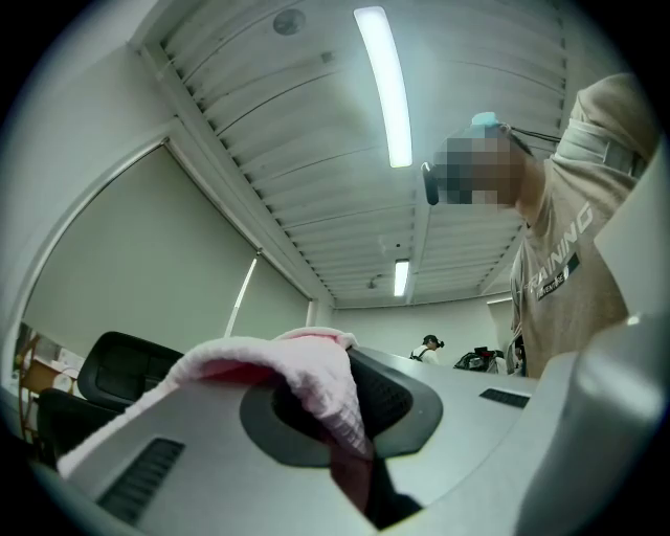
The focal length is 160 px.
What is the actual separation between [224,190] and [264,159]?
53.1 cm

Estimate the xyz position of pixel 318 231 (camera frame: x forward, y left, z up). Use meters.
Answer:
(2.205, 0.250, 0.532)

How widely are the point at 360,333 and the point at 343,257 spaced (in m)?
1.94

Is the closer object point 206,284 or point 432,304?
point 206,284

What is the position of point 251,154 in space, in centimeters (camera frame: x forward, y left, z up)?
(129.9, 86.7, 118.0)

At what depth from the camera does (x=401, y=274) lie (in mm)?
2219

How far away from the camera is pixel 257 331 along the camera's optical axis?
1912mm

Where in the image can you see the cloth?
(298,373)

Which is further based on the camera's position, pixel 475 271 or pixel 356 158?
pixel 475 271

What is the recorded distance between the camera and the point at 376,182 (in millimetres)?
1533

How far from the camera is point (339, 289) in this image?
361.7 cm

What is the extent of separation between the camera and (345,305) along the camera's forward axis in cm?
392.2

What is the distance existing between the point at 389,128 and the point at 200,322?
228.9cm

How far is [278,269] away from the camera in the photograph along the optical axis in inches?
96.36

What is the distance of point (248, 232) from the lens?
1.82 meters

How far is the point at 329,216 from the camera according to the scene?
1962 mm

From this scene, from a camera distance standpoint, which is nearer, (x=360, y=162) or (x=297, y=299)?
(x=360, y=162)

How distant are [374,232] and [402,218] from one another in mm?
433
